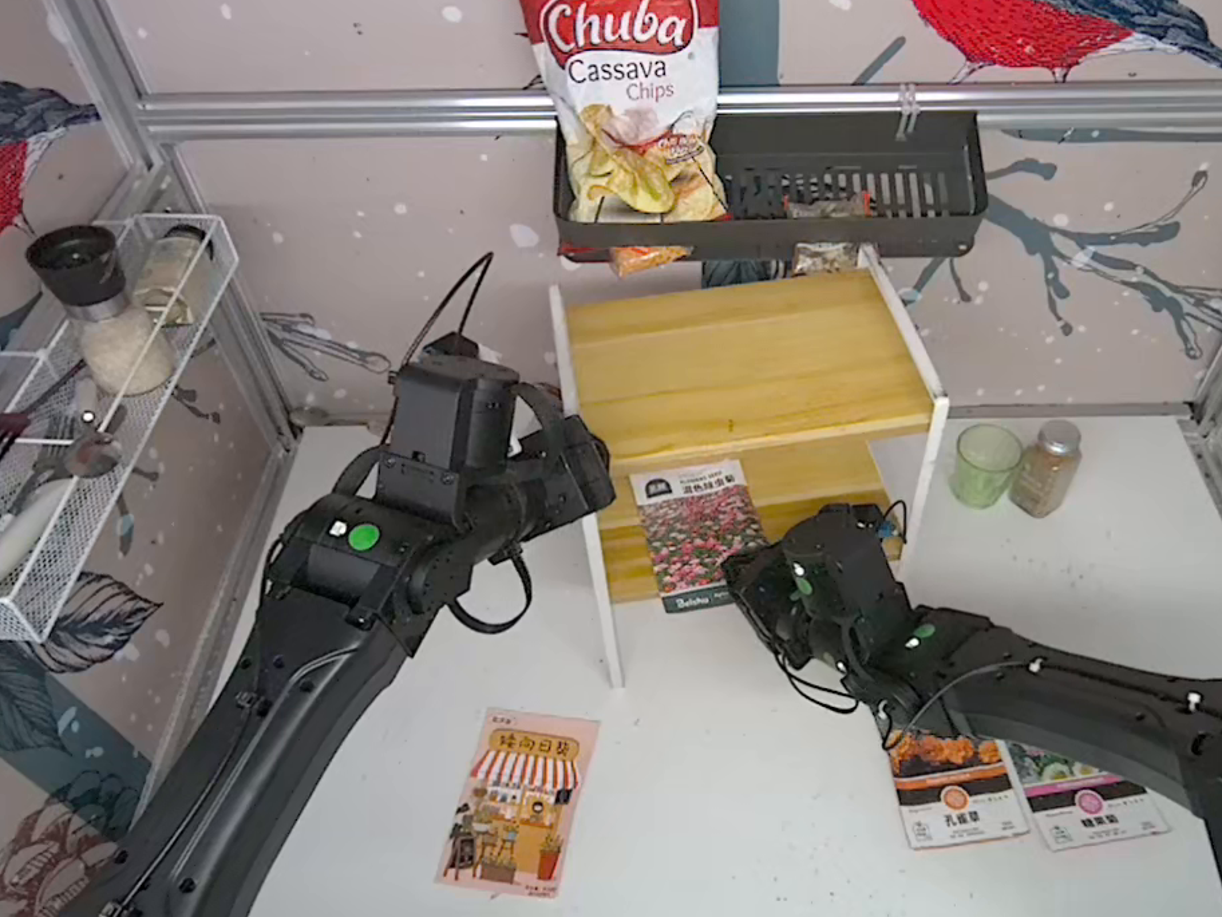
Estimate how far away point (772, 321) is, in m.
0.851
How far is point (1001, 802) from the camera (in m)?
0.910
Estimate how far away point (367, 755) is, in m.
0.946
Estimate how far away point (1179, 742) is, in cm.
50.0
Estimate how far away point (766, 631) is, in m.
0.807
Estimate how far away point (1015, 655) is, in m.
0.618
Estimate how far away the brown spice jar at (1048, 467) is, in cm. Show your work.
Edge pixels: (1025, 512), (1070, 422)
Real size ≈ 11.4 cm
Apparent size = √((1070 - 1025)² + (512 - 422)²) = 101 px
Focal length ≈ 970 px
Depth = focal length × real size / apparent size = 970 × 11.4 / 101 = 109.5 cm
